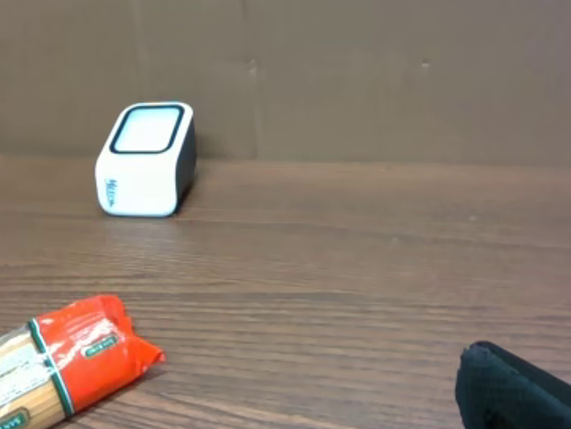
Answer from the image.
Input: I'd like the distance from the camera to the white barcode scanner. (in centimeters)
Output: around 52.7 centimeters
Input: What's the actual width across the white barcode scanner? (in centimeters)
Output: around 10.6 centimeters
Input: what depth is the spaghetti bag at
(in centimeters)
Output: around 32.0 centimeters
